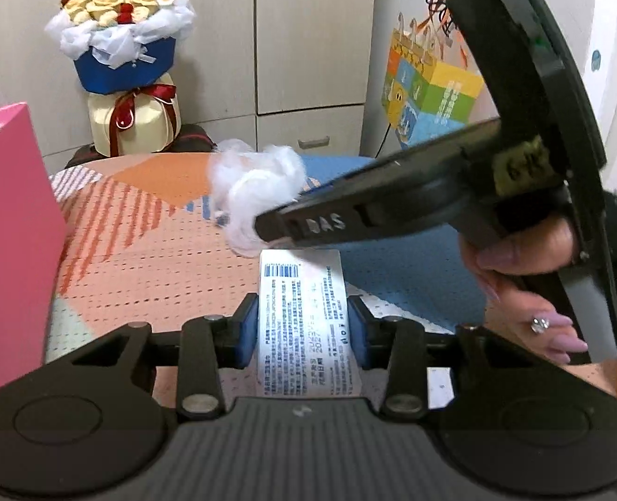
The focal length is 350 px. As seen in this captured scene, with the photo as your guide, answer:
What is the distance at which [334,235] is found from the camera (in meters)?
0.135

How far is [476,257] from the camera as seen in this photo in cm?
13.9

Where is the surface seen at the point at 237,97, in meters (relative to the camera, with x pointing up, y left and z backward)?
(0.395, 0.183, -0.835)

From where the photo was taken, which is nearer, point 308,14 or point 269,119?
point 308,14

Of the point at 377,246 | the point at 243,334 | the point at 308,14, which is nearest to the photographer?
the point at 243,334

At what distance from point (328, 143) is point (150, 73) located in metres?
0.632

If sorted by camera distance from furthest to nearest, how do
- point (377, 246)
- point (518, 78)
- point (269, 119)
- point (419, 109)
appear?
1. point (269, 119)
2. point (419, 109)
3. point (377, 246)
4. point (518, 78)

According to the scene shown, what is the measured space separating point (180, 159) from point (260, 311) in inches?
10.98

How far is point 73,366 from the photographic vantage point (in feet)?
0.214

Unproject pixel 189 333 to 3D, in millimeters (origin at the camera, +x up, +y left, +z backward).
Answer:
(-24, 34, -94)

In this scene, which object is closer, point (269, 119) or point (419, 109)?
point (419, 109)

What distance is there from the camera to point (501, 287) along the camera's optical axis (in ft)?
0.452

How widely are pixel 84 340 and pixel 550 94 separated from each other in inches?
9.38

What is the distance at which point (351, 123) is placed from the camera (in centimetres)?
102.9

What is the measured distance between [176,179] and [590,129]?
0.327 meters

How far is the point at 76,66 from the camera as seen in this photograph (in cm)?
44.4

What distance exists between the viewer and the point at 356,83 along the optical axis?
0.944 m

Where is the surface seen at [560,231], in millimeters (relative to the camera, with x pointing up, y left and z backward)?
(5, -87, -97)

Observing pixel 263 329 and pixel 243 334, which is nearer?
pixel 243 334

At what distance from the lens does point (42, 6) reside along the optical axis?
45.9 cm

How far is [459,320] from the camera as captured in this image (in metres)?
0.201
